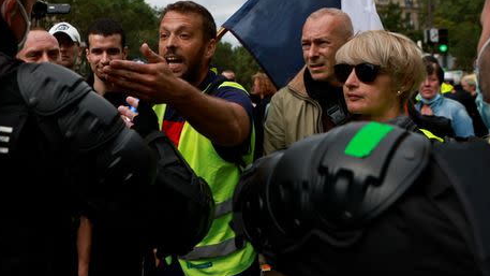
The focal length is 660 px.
(1) What's the depth to the blue surgical mask near (480, 101)? Reply in plain English.
Solution: In camera coordinates, the blue surgical mask near (480, 101) has a depth of 82 centimetres.
(2) Report the depth value at the black shoulder pad near (327, 185). Reply in plain English.
Solution: The depth of the black shoulder pad near (327, 185) is 71 centimetres.
(3) How much distance separates the camera from the spot at pixel (110, 212)? Reply in plain English.
Solution: The spot at pixel (110, 212) appears at a camera distance of 85 centimetres.
(4) Out of the spot at pixel (379, 253) and the spot at pixel (9, 190), which is closer in? Reply in plain English.
Solution: The nearer to the camera, of the spot at pixel (379, 253) and the spot at pixel (9, 190), is the spot at pixel (379, 253).
(5) Give me the range from the camera to the spot at pixel (13, 74). Reply in plain English.
Solution: Measured from the camera, the spot at pixel (13, 74) is 85 centimetres away.
